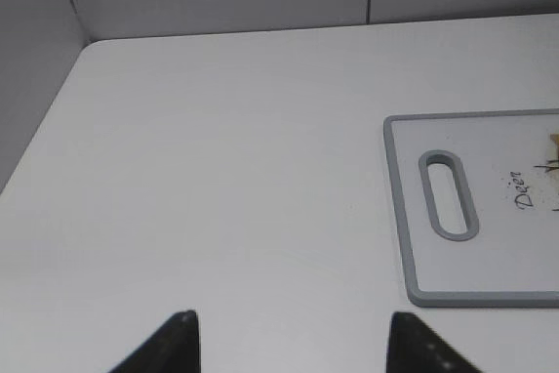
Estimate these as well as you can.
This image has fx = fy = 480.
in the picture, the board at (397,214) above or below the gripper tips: above
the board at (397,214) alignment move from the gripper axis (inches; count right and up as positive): 3.8, -2.8
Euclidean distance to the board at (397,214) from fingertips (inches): 12.7
